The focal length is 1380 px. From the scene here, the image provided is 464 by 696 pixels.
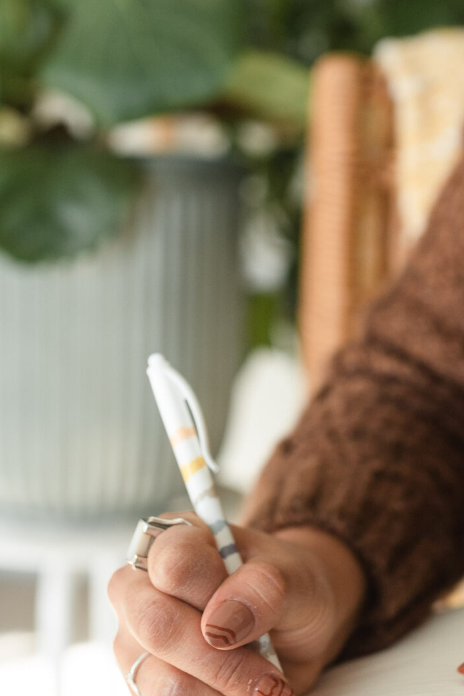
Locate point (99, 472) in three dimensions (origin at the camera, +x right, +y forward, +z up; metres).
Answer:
(-0.12, 1.21, -0.11)

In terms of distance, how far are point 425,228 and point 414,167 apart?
21 centimetres

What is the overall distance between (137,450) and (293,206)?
420 millimetres

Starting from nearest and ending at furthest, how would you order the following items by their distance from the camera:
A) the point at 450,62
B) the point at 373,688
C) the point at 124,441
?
the point at 373,688 < the point at 450,62 < the point at 124,441

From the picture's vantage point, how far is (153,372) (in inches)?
21.2

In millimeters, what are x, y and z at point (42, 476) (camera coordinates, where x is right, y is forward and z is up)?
(-165, 1207, -111)

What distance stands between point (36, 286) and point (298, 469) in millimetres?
512

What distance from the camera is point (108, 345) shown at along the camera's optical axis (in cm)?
119

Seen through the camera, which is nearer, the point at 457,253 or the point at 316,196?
the point at 457,253

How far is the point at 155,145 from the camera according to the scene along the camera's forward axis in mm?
1813

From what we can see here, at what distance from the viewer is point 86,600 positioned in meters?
2.10

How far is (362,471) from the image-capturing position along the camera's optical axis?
715 millimetres

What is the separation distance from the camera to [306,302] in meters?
1.12

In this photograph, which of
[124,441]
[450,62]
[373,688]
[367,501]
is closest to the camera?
[373,688]

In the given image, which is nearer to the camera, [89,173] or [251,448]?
[89,173]

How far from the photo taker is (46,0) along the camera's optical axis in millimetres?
1219

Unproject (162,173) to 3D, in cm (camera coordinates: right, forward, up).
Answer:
(-6, 119, 15)

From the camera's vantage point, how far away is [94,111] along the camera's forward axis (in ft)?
3.40

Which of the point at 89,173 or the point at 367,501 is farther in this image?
the point at 89,173

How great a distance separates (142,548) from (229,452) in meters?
1.74

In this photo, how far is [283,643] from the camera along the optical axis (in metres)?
0.60

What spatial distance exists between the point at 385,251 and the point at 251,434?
3.78 feet

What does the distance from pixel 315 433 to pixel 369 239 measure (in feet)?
1.24
